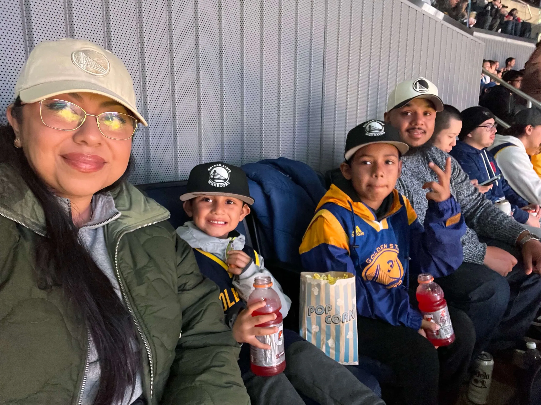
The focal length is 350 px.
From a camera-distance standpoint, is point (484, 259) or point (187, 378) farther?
point (484, 259)

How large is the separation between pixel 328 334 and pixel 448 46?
185 inches

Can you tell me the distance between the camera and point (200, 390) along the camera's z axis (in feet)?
3.09

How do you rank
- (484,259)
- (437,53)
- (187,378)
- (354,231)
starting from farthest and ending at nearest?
1. (437,53)
2. (484,259)
3. (354,231)
4. (187,378)

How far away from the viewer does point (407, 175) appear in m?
2.19

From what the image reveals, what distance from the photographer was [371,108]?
11.4 ft

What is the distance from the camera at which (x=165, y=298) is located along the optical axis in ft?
3.34

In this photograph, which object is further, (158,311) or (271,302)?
(271,302)

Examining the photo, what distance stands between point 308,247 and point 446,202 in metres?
0.75

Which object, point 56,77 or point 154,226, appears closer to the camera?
point 56,77

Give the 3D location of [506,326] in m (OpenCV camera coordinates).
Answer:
(1.56, 0.82, 2.32)

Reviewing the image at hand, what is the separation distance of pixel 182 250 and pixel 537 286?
8.06 ft

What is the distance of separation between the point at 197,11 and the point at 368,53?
1957 mm

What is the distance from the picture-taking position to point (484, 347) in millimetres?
2010

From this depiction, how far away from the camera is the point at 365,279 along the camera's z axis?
1614 mm

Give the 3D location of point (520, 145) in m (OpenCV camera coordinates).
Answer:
(2.51, -0.57, 3.51)

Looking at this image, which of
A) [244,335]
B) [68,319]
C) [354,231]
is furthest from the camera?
[354,231]

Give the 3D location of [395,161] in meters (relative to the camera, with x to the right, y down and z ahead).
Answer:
(0.61, -0.20, 1.70)

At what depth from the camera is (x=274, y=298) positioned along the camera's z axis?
130cm

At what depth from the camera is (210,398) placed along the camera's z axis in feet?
3.05

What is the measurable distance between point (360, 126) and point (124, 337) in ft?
4.51

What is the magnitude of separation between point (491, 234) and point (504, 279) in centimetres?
49

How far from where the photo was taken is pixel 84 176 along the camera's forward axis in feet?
2.93
